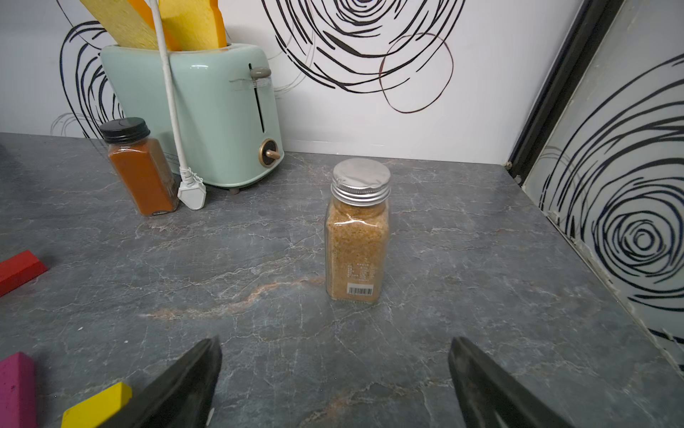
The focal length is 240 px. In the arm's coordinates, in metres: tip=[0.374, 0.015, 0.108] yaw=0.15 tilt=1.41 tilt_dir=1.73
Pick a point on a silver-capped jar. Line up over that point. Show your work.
Silver-capped jar: at (357, 219)
Where the gripper would land: below the picture
Offset right in the picture ~ 0.014 m
Offset up in the picture ~ 0.088 m
Picture right, in the arm's axes = (cos(yaw), sin(yaw)) = (cos(0.15), sin(0.15)) = (0.989, 0.149)
Picture up, in the arm's axes = (-sin(yaw), cos(yaw)) = (-0.149, 0.989)
Move = offset right * picture right + offset up * picture up = 0.014 * (0.989, 0.149) + 0.088 * (-0.149, 0.989) = (0.001, 0.089) m
Goal = tip + move = (0.374, 0.015) + (0.001, 0.089) = (0.375, 0.104) m
Length of the move = sqrt(0.001**2 + 0.089**2) = 0.089 m
Lined up to begin with (within 0.02 m)? 0.089 >= 0.02, so no
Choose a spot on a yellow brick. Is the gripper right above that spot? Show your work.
Yellow brick: at (93, 411)
Where the gripper would land: below the picture
Offset right in the picture ~ -0.152 m
Offset up in the picture ~ 0.004 m
Picture right, in the arm's axes = (cos(yaw), sin(yaw)) = (cos(0.15), sin(0.15)) = (0.989, 0.149)
Picture up, in the arm's axes = (-sin(yaw), cos(yaw)) = (-0.149, 0.989)
Move = offset right * picture right + offset up * picture up = -0.152 * (0.989, 0.149) + 0.004 * (-0.149, 0.989) = (-0.151, -0.019) m
Goal = tip + move = (0.374, 0.015) + (-0.151, -0.019) = (0.223, -0.004) m
Length of the move = sqrt((-0.151)**2 + (-0.019)**2) = 0.152 m
Lined up (within 0.02 m)? 0.152 >= 0.02, so no
